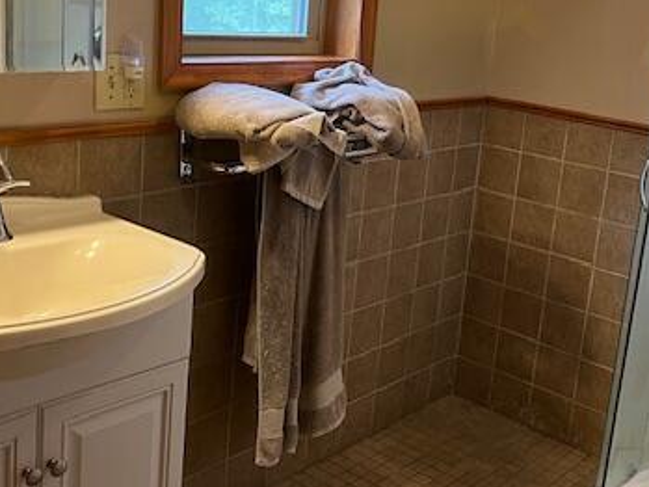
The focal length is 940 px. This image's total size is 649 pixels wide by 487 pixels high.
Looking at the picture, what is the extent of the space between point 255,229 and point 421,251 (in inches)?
30.9

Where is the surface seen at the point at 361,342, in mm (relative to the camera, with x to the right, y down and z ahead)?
(111, 293, 2787)

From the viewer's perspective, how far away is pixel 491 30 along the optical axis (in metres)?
2.90

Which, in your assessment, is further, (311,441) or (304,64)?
(311,441)

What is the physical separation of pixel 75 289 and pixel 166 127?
1.52 ft

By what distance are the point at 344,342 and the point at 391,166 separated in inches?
20.7

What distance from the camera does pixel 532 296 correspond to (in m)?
2.98

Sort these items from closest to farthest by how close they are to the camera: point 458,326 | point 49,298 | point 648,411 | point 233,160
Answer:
point 49,298 < point 233,160 < point 648,411 < point 458,326

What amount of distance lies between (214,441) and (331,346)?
0.40 meters

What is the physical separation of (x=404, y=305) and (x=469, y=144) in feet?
1.82

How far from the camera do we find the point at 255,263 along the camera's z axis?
7.37 feet

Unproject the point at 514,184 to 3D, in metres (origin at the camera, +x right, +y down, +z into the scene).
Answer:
(0.61, -0.19, 2.96)

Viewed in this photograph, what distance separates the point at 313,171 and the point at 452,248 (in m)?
1.12

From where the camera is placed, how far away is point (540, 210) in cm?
290

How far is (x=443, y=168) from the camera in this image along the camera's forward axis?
2881mm

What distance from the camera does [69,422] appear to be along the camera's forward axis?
1590 mm

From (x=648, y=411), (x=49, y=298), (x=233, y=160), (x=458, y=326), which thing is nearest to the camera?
(x=49, y=298)

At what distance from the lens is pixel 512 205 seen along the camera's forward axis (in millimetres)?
2973

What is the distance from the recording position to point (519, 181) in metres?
2.94

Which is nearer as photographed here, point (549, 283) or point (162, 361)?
point (162, 361)

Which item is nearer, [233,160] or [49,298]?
[49,298]

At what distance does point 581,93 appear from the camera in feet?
9.03

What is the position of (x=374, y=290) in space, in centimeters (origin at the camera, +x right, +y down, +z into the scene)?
(15, 14, 277)
